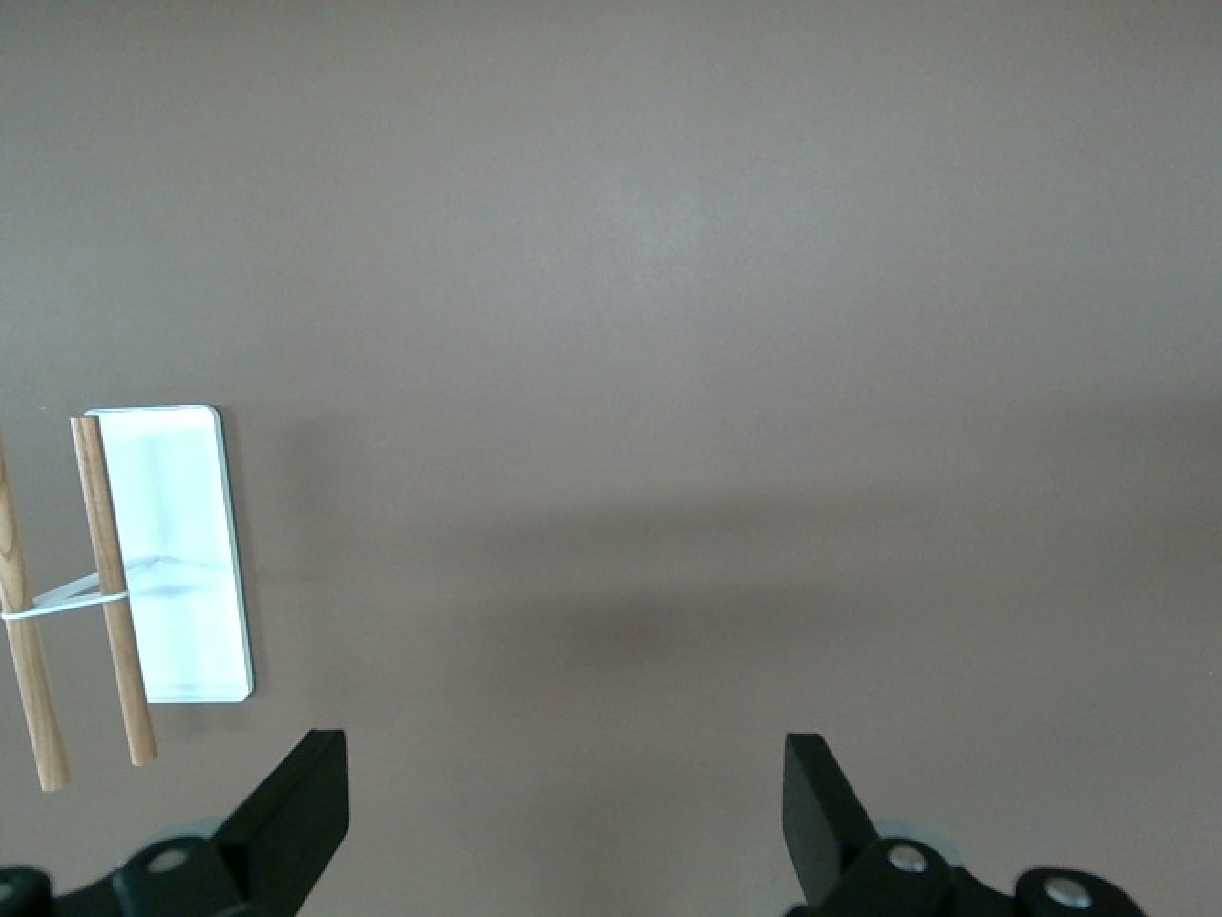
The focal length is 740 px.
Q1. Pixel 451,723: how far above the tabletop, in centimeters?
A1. 0.0

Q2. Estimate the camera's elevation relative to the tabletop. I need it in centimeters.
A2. 54.1

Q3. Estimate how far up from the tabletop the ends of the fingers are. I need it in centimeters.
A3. 39.0

